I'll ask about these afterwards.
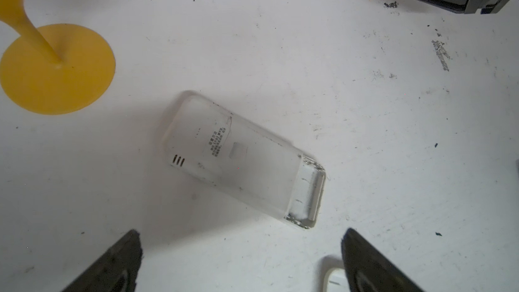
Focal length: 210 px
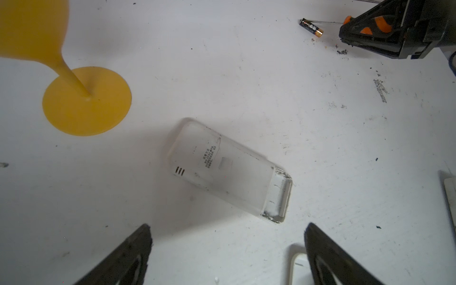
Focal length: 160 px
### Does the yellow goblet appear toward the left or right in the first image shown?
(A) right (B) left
B

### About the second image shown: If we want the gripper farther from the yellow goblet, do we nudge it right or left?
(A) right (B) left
A

